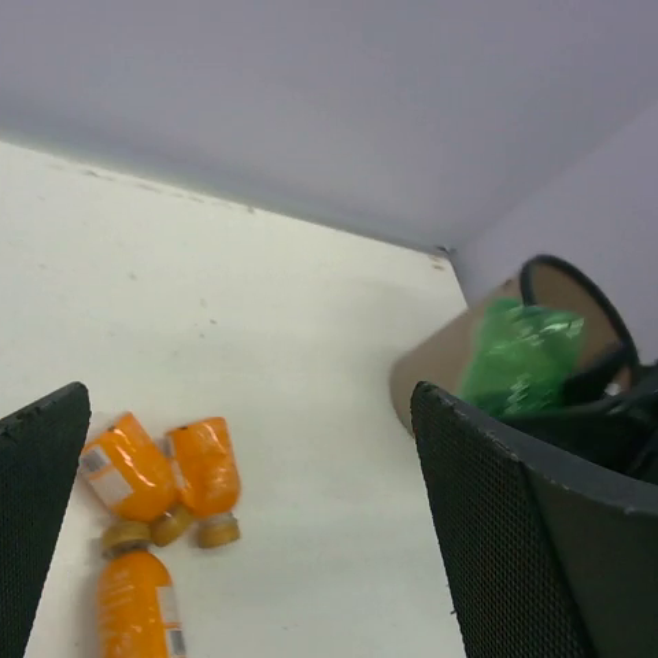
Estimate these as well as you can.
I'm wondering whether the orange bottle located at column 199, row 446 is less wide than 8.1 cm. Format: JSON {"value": true}
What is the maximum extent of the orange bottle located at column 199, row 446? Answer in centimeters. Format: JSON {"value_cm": 11.3}
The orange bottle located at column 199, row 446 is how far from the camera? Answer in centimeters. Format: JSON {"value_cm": 50.2}
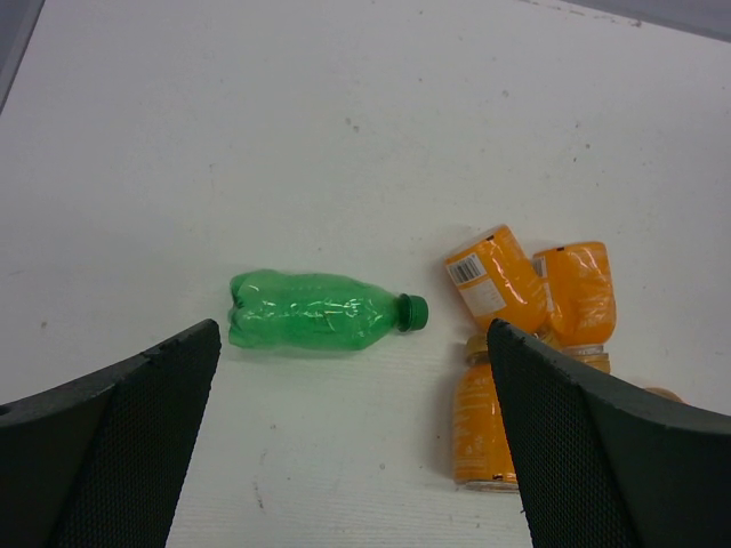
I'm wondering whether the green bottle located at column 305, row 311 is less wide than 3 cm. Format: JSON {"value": false}
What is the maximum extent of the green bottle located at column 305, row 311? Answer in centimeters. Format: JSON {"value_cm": 15.6}
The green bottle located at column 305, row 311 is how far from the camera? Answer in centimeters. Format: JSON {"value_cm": 33.2}
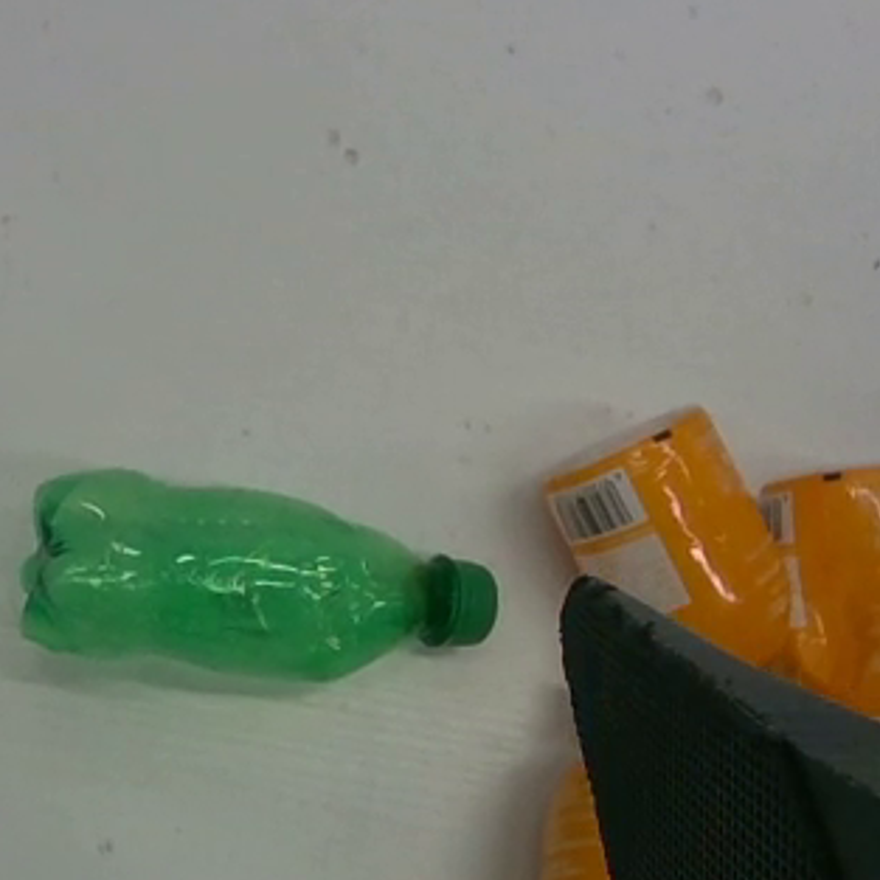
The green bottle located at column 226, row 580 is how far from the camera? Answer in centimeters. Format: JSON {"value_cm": 34.5}
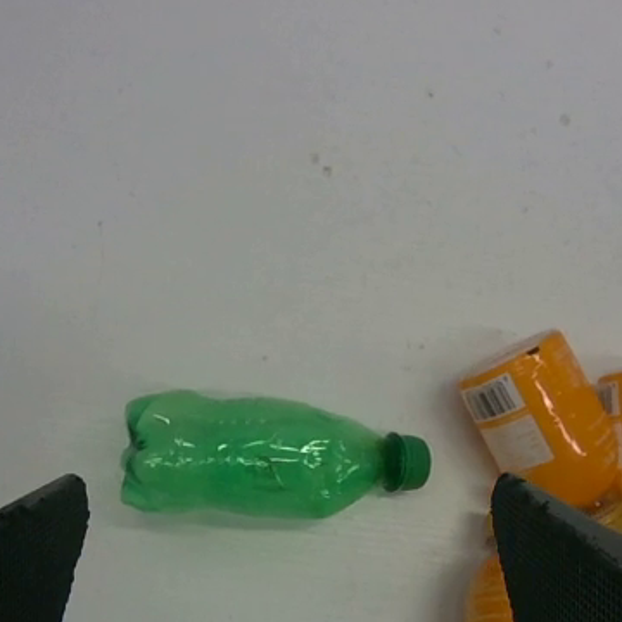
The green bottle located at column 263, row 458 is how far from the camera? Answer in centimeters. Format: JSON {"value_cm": 32.6}
